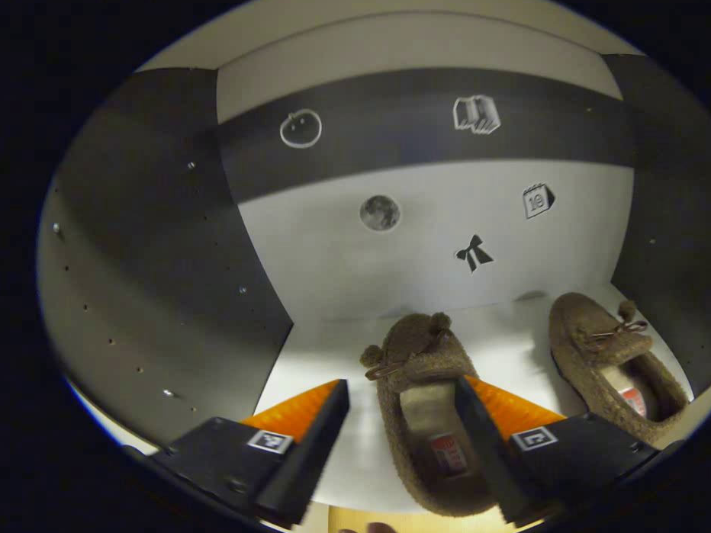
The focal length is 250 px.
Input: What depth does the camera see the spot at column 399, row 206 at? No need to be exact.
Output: approximately 0.22 m
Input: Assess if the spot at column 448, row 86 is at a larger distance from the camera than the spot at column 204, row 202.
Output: no
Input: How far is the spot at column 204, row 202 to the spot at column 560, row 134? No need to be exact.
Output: approximately 0.36 m
